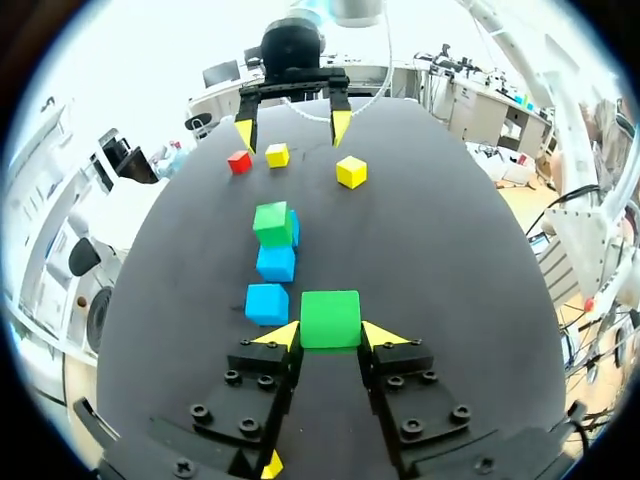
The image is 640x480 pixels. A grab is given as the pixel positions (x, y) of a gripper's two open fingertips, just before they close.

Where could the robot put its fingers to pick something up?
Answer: [[341, 190], [370, 170]]

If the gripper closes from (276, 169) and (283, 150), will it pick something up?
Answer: Yes

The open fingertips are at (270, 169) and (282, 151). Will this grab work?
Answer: Yes

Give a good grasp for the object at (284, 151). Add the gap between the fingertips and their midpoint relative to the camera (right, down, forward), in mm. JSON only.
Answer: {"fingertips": [[265, 161], [293, 158]], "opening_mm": 53, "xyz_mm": [-90, -150, 345]}

